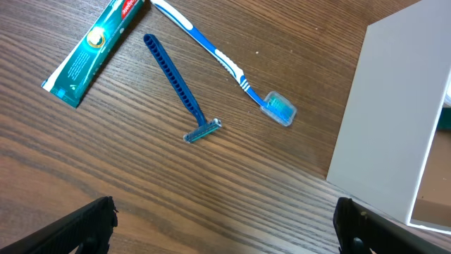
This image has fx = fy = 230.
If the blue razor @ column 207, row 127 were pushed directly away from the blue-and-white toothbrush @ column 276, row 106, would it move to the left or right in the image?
Left
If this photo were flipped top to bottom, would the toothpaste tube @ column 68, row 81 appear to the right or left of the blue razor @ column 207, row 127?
Left
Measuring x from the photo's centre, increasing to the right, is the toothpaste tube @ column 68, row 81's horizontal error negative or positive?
Negative
